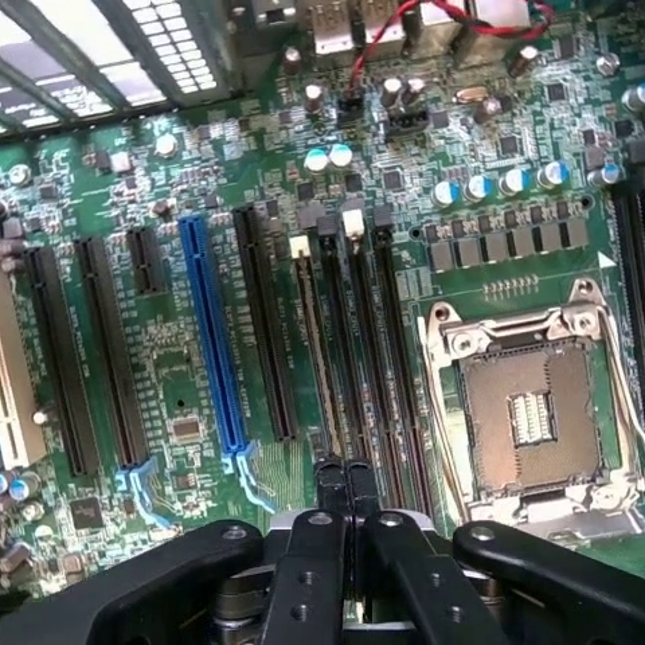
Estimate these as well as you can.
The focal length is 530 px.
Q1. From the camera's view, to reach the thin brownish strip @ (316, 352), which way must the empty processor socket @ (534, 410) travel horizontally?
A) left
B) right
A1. A)

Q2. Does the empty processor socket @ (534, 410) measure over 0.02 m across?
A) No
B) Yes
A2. B)

